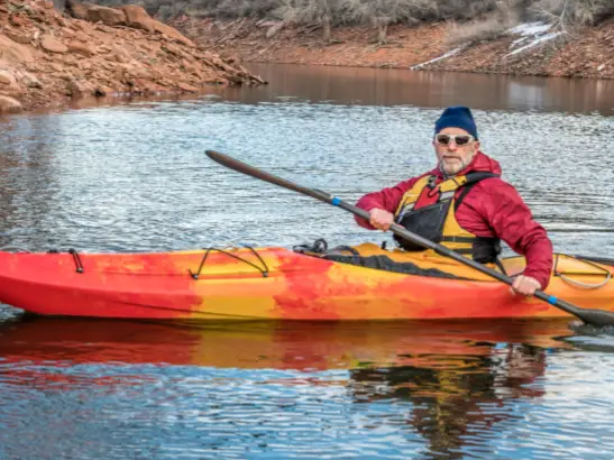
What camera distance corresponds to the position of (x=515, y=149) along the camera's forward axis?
18.2 metres

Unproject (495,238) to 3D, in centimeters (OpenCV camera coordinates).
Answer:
(117, 5, 791)

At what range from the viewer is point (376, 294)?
305 inches

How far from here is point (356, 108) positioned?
26.2 m

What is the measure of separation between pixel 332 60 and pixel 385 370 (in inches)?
1741

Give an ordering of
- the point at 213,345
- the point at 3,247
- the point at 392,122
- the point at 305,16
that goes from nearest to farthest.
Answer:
1. the point at 213,345
2. the point at 3,247
3. the point at 392,122
4. the point at 305,16

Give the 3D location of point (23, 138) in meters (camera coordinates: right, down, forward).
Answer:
(-3.96, -1.28, 17.89)

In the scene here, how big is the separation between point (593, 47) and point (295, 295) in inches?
1440

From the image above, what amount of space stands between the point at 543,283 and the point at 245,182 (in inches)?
263

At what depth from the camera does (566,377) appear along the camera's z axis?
6.79 metres

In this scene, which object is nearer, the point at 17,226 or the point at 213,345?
the point at 213,345

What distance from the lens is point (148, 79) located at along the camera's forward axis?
3009 cm

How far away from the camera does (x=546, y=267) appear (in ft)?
24.8

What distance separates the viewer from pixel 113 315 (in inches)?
299

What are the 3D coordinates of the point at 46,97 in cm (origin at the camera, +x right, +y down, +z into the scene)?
(-504, -257, 2483)

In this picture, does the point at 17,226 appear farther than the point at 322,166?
No

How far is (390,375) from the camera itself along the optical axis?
22.3 ft

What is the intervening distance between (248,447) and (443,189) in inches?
110

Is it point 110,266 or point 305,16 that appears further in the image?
point 305,16

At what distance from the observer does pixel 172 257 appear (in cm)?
768

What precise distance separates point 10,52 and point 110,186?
13481 millimetres

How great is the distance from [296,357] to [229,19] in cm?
5474

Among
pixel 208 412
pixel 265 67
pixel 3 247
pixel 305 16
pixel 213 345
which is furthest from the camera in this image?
pixel 305 16
